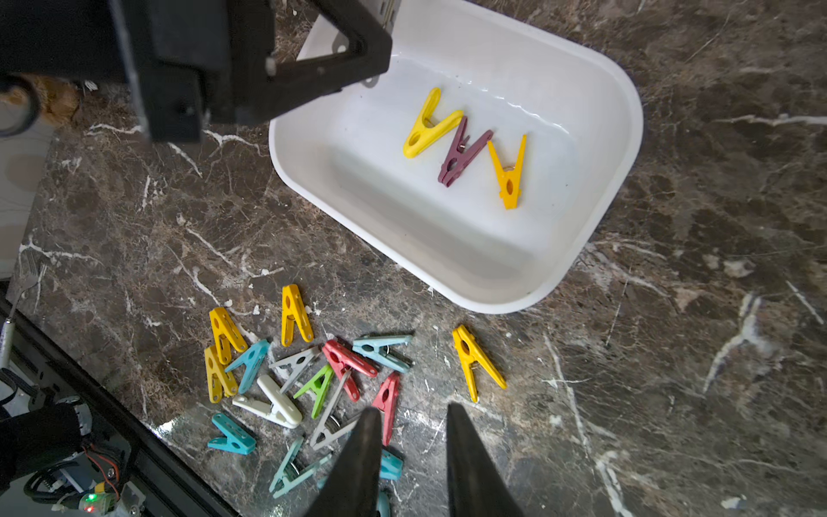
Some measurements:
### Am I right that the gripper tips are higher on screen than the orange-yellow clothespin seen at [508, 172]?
No.

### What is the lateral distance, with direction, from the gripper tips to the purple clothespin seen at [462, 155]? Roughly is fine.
Something like 4 centimeters to the right.

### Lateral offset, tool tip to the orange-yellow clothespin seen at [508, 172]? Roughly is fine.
Around 7 centimeters to the right.

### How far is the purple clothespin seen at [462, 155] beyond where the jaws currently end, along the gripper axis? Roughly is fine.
About 19 centimeters, forward only.

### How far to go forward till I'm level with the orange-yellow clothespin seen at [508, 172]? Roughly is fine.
Approx. 17 centimeters.

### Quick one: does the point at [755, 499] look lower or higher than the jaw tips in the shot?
In the shot, the point at [755, 499] appears lower than the jaw tips.

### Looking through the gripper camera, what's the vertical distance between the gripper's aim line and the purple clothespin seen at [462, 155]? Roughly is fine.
The purple clothespin seen at [462, 155] is 5 centimeters up.

